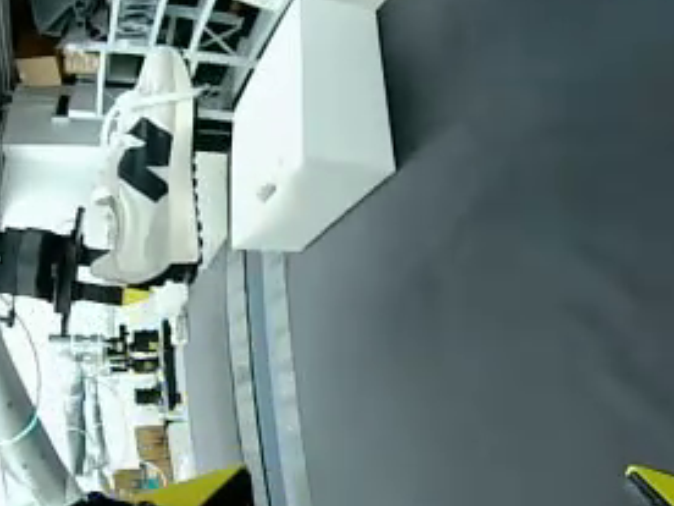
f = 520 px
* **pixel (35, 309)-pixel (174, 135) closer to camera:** pixel (174, 135)
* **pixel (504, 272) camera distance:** 0.506 m
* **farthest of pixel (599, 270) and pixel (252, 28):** pixel (252, 28)
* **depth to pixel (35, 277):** 0.439 m
